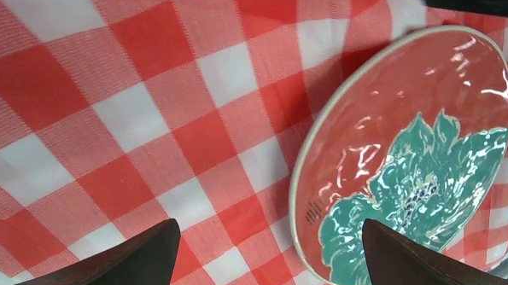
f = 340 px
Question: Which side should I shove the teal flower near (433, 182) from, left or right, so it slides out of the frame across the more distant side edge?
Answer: Right

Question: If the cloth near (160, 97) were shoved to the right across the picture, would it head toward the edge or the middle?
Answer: The middle

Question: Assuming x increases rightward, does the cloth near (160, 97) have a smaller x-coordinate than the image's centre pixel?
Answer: Yes

